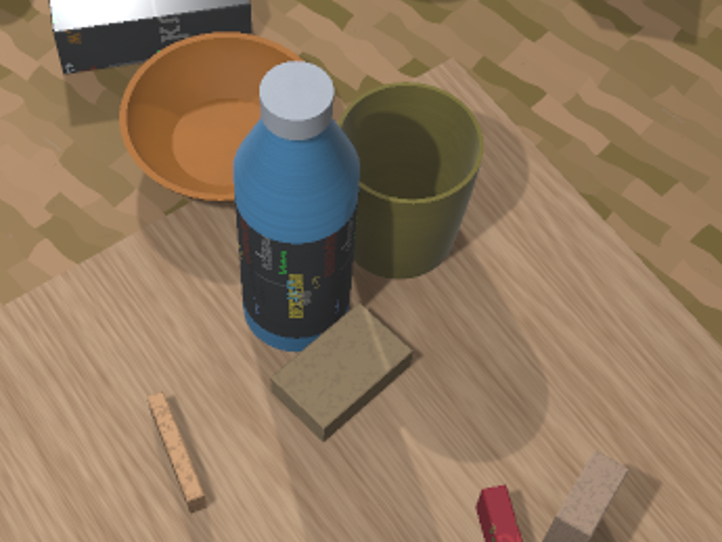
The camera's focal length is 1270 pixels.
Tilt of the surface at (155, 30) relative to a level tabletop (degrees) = 89
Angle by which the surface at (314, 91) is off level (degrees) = 0
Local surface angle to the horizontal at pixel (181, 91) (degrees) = 42
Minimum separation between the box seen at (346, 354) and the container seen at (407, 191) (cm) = 2.7
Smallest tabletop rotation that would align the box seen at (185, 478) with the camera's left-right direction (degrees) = 67
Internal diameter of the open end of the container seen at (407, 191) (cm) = 6.8
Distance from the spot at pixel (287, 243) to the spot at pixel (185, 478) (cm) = 12.6
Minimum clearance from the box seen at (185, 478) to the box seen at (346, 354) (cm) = 5.2
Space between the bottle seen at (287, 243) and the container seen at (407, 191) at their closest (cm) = 0.8
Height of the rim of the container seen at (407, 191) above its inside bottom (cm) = 7.7
